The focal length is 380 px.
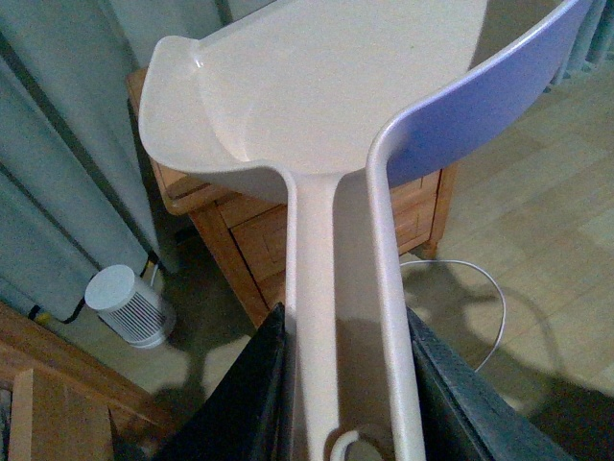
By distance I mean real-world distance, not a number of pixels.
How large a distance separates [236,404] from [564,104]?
1.457 meters

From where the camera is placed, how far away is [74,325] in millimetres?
947

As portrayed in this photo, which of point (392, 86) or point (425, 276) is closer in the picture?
point (392, 86)

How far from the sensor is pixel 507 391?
0.707 metres

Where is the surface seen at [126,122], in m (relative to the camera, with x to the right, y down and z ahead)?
(-0.357, -0.223, 0.755)

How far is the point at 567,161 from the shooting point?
103.9 centimetres

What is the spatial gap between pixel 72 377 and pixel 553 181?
113.7 centimetres

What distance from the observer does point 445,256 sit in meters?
0.905

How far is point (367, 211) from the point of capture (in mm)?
107

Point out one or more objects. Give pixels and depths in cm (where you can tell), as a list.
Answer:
- wooden cabinet (241, 240): 55.7 cm
- pale pink dustpan (317, 86): 22.5 cm
- white cable (503, 300)
- small white round appliance (129, 304): 77.3 cm

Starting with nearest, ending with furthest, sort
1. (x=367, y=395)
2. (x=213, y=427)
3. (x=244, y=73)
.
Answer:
(x=213, y=427), (x=367, y=395), (x=244, y=73)

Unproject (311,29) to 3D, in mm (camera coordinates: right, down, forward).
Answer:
(3, -131, 243)

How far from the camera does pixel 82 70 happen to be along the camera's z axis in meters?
0.637

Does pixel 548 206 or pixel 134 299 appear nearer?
pixel 134 299

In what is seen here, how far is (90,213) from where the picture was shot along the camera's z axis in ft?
2.584

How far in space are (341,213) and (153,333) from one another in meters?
0.844

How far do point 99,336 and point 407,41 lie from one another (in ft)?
3.171

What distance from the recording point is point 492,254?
89.1 centimetres
